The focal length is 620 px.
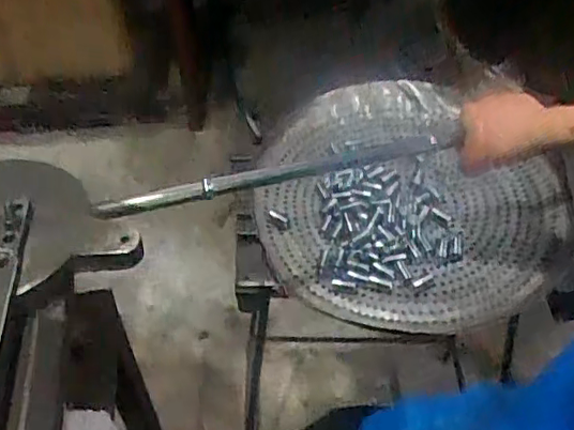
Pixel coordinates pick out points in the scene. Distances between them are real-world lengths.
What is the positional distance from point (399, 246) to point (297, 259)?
12.5 centimetres

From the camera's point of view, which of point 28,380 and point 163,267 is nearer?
point 28,380

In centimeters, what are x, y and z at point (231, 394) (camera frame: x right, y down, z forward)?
(-12.7, 41.0, 142.5)

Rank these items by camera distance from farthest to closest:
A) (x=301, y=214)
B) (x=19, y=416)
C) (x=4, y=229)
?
1. (x=301, y=214)
2. (x=4, y=229)
3. (x=19, y=416)

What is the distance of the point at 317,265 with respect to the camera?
75.1 centimetres

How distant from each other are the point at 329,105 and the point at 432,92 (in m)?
0.15

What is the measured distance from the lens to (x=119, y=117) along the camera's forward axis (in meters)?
1.93

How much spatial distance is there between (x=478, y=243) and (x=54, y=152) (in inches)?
67.68

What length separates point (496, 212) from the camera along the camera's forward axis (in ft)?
2.62

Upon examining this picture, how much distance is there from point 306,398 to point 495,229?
2.542 feet

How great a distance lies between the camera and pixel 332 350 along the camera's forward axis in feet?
4.70

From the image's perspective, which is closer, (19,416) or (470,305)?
(19,416)

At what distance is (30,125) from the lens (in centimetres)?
196.5

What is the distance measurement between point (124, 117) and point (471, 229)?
142.6cm

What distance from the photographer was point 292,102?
202.3 cm

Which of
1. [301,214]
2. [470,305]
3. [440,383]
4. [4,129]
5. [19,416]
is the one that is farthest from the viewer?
[4,129]

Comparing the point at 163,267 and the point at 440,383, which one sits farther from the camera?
the point at 163,267

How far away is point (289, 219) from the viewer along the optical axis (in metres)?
0.80

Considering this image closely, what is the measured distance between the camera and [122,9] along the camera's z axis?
1351 mm

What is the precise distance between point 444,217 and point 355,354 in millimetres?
700

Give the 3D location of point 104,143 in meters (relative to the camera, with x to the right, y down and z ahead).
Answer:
(-0.609, -0.238, 2.029)

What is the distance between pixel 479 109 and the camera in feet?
2.13

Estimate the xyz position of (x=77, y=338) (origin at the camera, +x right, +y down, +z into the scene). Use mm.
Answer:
(-209, 124, 610)
